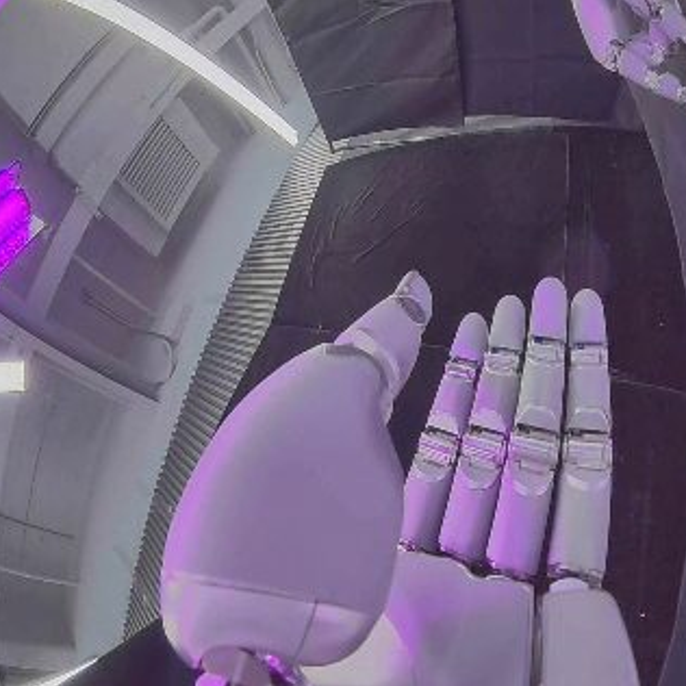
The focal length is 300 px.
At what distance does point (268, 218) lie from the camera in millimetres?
1658

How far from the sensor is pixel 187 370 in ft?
4.805

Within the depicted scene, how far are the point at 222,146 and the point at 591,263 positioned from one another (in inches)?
96.53

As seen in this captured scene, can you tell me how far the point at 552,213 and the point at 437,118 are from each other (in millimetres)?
635

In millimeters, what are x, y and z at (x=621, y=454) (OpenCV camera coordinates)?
(593, 178, 427)

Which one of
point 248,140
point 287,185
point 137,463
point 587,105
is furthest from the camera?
point 248,140

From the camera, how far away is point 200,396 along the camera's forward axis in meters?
1.345

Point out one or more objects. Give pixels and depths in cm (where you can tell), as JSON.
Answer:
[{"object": "long white light strip", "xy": [166, 42]}, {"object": "square vent", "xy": [157, 172], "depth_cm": 167.8}, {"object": "ribbed pale wall", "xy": [233, 378], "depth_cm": 124.7}]

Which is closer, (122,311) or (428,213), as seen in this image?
(428,213)

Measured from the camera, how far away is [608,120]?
0.704 metres

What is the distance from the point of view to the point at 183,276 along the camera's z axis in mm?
1764

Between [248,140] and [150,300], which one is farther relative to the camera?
[248,140]

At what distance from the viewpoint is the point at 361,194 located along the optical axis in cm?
123.7

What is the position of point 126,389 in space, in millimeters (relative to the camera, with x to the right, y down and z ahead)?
(-1224, 178, 1423)

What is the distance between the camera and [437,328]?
79.1 cm

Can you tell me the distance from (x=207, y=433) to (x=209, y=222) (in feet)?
4.087

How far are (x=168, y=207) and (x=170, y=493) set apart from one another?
1475 mm

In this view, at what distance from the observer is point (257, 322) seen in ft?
4.277
